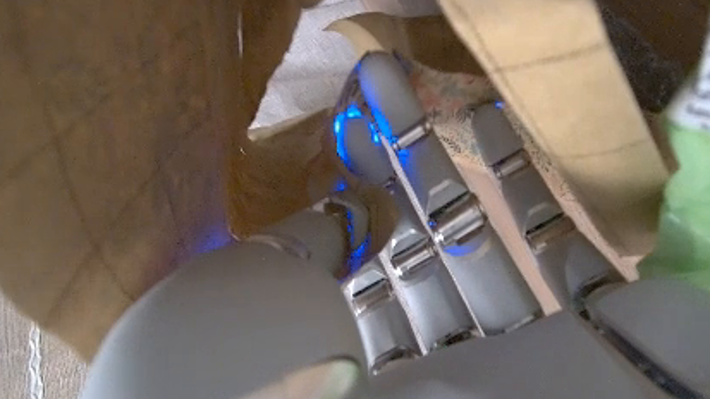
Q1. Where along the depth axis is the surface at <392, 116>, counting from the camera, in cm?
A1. about 11.5 centimetres

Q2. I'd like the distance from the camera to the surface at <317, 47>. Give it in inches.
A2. about 24.0 inches

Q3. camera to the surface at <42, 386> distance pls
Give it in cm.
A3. about 44.1 centimetres

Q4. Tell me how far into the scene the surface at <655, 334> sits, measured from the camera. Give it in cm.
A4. about 5.4 centimetres

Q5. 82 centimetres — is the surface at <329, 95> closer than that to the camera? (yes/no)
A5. yes

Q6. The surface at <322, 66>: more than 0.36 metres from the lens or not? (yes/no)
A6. yes

